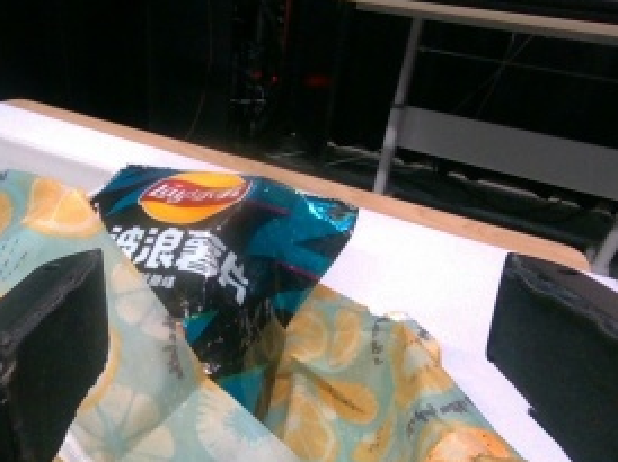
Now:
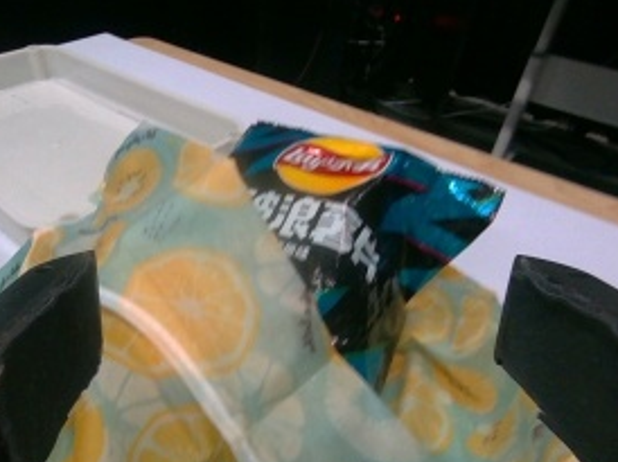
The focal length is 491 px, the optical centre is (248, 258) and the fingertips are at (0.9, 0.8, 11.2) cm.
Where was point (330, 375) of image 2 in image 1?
[201, 400]
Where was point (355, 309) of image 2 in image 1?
[225, 333]
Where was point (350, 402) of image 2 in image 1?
[224, 424]
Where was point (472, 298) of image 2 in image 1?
[343, 312]
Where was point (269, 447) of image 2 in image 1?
out of view
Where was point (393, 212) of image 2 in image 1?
[260, 237]
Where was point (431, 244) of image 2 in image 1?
[300, 265]
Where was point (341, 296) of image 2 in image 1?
[210, 320]
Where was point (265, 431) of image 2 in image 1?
out of view
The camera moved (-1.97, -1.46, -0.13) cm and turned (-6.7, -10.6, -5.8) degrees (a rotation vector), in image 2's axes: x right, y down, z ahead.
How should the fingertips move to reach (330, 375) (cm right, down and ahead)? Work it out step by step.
Match in image 1: (201, 400)
Lens distortion: small
Without the rotation = (201, 400) rotated by (6.7, 10.6, 5.8) degrees = (281, 338)
Disparity in x = 281 - 330 = -49 px
Pixels from centre = 281 - 248 = 33 px
Depth = (focal length * move right - pixels from centre * move ahead) / disparity = (491 * (-1.97) - 33 * (-0.13)) / (-49) = (-967.27 - (-4.29)) / (-49) = -962.98 / (-49) = 19.7 cm
Right of the camera = (x - centre x) * depth / focal length = (330 - 248) * 19.7 / 491 = 3.3 cm
Down from the camera = (y - centre y) * depth / focal length = (375 - 258) * 19.7 / 491 = 4.7 cm
From the fingertips = (right, down, depth) - fingertips = (3.3, 4.7, 19.7) - (0.9, 0.8, 11.2) = (2.4, 3.9, 8.5) cm
Between the fingers? no
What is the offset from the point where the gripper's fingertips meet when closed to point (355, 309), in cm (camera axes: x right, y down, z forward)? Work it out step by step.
Match in image 1: (225, 333)
Lens distortion: small
Without the rotation = (225, 333) rotated by (6.7, 10.6, 5.8) degrees = (311, 277)
Disparity in x = 311 - 355 = -44 px
Pixels from centre = 311 - 248 = 63 px
Depth = (focal length * move right - pixels from centre * move ahead) / disparity = (491 * (-1.97) - 63 * (-0.13)) / (-44) = (-967.27 - (-8.19)) / (-44) = -959.08 / (-44) = 21.8 cm
Right of the camera = (x - centre x) * depth / focal length = (355 - 248) * 21.8 / 491 = 4.8 cm
Down from the camera = (y - centre y) * depth / focal length = (309 - 258) * 21.8 / 491 = 2.3 cm
From the fingertips = (right, down, depth) - fingertips = (4.8, 2.3, 21.8) - (0.9, 0.8, 11.2) = (3.9, 1.5, 10.6) cm
Between the fingers? no
